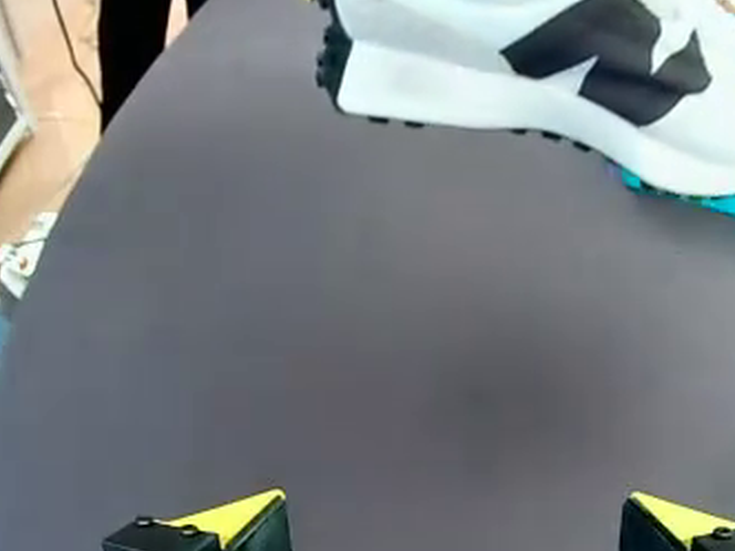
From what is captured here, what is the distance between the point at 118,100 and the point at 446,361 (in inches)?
43.99

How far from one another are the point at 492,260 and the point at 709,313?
246 mm

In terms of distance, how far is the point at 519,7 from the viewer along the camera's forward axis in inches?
6.08

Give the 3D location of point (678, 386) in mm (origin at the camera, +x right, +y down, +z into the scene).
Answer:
(282, 97, 349)

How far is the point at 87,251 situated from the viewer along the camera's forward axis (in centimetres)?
41.9

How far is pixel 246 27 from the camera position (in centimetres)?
64.4

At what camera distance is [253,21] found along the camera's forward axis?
0.657 m

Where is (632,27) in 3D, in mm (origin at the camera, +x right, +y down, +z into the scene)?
(102, -108, 151)

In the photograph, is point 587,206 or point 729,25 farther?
point 587,206

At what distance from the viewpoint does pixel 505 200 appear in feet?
1.497

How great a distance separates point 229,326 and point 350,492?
0.546 ft

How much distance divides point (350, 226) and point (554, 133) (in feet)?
0.818

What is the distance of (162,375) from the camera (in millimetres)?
353

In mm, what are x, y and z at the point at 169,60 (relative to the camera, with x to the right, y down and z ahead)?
(-305, -320, 599)

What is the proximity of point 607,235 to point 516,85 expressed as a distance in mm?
313

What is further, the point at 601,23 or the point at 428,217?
the point at 428,217

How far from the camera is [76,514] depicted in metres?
0.288

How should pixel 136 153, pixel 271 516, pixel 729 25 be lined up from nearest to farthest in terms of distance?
pixel 271 516 < pixel 729 25 < pixel 136 153

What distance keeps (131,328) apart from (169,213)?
0.410 ft

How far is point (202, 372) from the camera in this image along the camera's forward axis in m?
0.355

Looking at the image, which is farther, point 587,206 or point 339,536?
point 587,206

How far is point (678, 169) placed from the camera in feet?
0.618

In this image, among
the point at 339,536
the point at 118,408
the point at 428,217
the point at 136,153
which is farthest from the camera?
the point at 136,153
